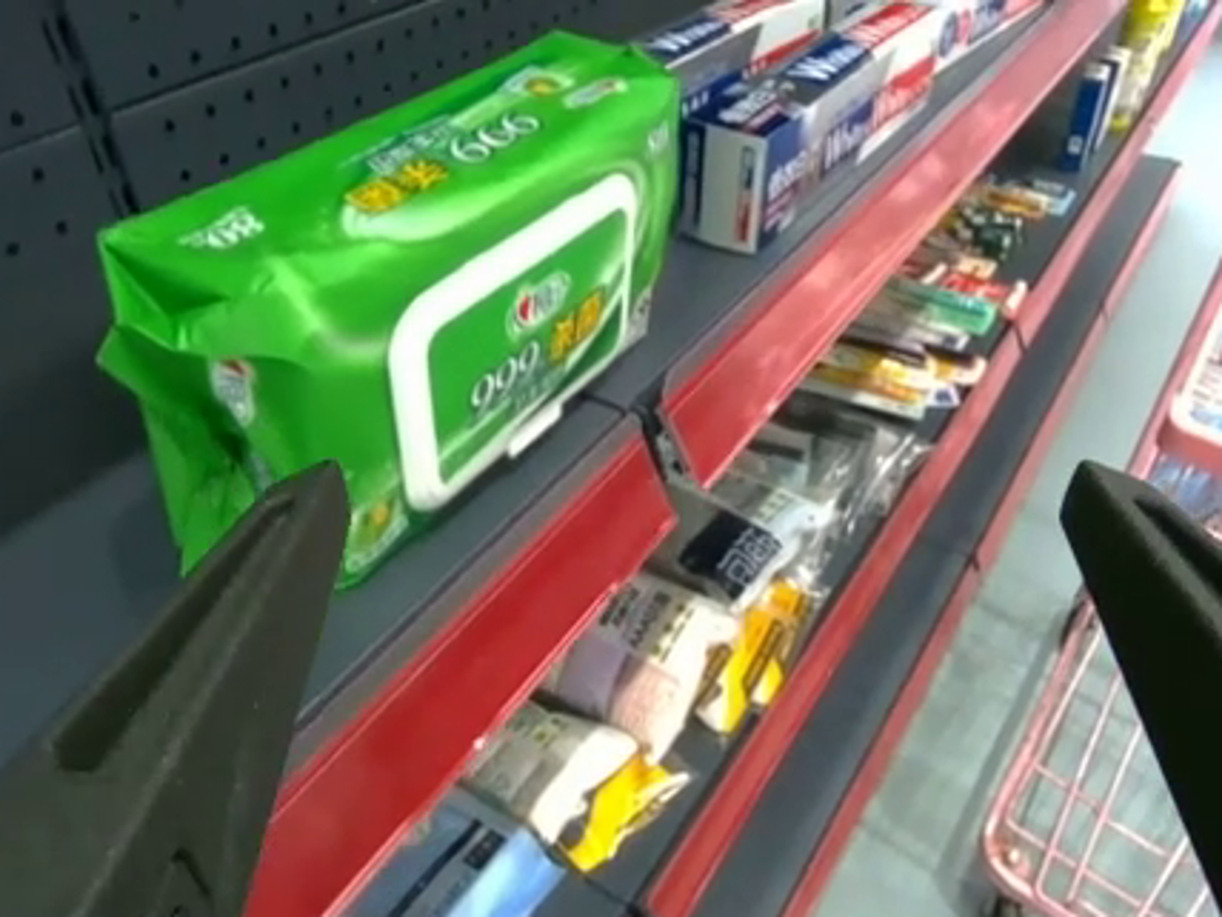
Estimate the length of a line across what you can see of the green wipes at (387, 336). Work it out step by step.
True span ≈ 19.8 cm
Edges: (148, 442), (676, 209)
Apparent span = sqrt((676 - 148)^2 + (442 - 209)^2) = 577 px
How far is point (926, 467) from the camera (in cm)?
96.5
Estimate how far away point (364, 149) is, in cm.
28.3
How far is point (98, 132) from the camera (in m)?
0.469
